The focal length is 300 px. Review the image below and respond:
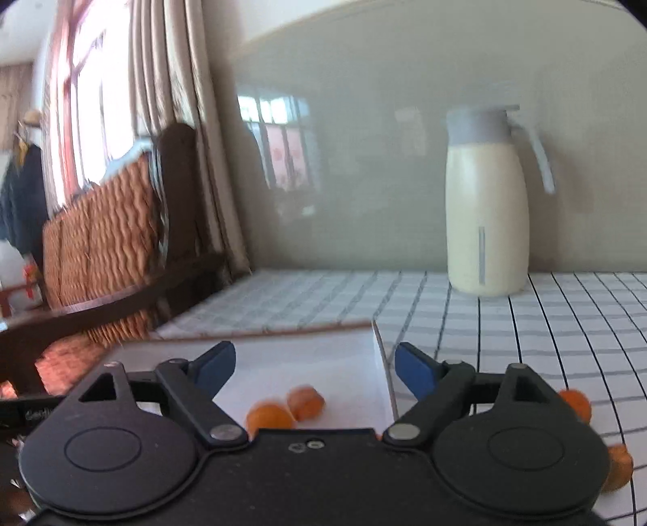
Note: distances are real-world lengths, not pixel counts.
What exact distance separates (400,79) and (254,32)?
409 mm

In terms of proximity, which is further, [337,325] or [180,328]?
[180,328]

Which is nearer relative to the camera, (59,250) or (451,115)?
(451,115)

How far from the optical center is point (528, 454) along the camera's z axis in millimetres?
42

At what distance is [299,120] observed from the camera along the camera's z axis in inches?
22.82

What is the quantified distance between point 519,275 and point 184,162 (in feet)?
2.331

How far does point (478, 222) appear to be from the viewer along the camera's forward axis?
1.184ft

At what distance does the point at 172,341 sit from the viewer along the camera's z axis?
333 mm

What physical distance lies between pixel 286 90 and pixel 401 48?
0.262m

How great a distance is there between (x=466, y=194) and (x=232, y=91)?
594 mm

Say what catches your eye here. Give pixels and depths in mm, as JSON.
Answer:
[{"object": "grey lid", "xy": [478, 128], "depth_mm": 327}]

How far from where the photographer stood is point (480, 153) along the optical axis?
1.101 ft

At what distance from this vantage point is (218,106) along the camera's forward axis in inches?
25.99

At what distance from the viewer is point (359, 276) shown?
56.4 centimetres

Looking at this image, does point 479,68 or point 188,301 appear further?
point 188,301

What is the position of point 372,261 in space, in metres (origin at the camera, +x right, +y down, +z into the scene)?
(0.112, -0.026, 0.606)

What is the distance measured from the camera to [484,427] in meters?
0.053

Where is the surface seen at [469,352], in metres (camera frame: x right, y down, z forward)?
(0.164, 0.083, 0.289)
